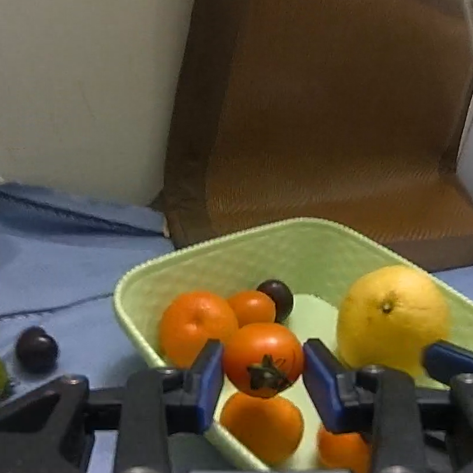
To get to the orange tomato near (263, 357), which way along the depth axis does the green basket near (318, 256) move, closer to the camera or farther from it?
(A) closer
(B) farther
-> A
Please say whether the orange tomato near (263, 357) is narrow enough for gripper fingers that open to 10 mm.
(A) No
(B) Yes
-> A
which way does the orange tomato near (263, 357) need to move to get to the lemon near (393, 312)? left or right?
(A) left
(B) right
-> B
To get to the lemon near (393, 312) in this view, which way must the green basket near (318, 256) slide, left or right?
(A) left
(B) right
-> B
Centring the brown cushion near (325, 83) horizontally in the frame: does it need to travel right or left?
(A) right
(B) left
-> B
